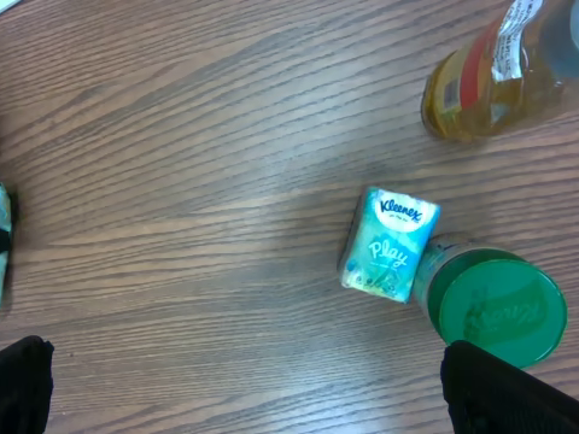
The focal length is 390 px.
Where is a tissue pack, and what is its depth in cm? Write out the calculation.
Position in the image: (391, 245)
Endpoints: (371, 294), (403, 193)
Apparent span = √((403 − 371)² + (294 − 193)²) = 106 px
Real span ≈ 7.5 cm
Distance = focal length × real span ÷ apparent span = 390 × 7.5 ÷ 106 = 27.6 cm
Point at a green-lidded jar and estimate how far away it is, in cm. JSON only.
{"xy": [495, 306], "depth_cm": 21.4}
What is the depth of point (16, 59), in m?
0.33
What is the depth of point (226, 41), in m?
0.30
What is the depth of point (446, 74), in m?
0.23
